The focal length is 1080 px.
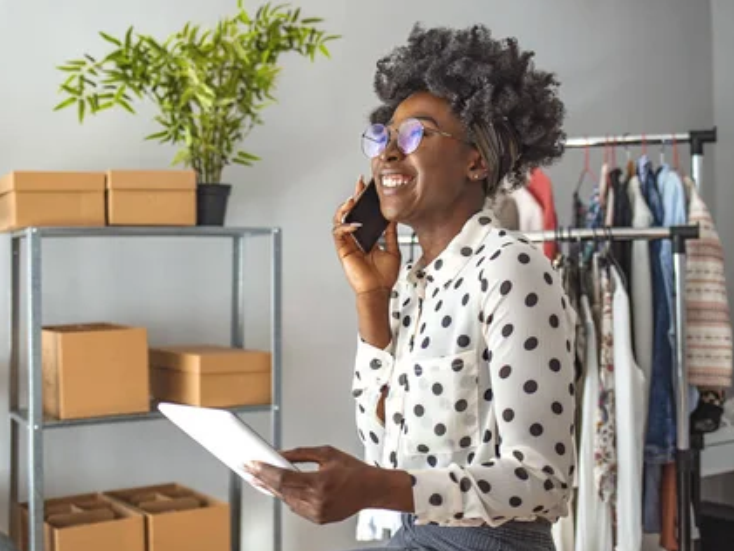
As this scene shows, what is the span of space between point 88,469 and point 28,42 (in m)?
1.30

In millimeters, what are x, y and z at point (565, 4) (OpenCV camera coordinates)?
(797, -1089, 4372)

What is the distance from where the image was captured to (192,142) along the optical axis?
301cm

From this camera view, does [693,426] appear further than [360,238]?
Yes

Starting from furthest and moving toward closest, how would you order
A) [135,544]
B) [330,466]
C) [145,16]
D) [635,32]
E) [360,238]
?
[635,32], [145,16], [135,544], [360,238], [330,466]

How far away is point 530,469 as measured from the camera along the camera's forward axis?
1432mm

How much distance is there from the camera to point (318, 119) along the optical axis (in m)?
3.73

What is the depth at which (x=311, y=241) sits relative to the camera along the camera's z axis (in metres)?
3.74

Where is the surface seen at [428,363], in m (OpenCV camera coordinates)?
(0.09, 0.13, 1.61)

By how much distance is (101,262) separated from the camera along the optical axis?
10.9 feet

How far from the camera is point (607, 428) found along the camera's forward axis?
320 cm

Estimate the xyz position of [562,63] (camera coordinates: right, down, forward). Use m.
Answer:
(0.78, -0.85, 4.35)

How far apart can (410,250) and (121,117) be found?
40.1 inches

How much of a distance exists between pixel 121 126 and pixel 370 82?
38.1 inches

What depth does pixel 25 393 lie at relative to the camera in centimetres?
319

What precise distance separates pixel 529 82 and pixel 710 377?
199cm

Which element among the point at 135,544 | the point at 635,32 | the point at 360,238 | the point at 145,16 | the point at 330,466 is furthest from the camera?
the point at 635,32

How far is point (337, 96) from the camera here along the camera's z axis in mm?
3770

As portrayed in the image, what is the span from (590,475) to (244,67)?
1.54 m

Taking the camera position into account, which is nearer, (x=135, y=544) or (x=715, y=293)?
(x=135, y=544)

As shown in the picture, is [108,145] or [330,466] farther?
[108,145]

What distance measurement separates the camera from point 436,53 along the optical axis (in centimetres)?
175

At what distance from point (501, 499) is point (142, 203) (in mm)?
1689
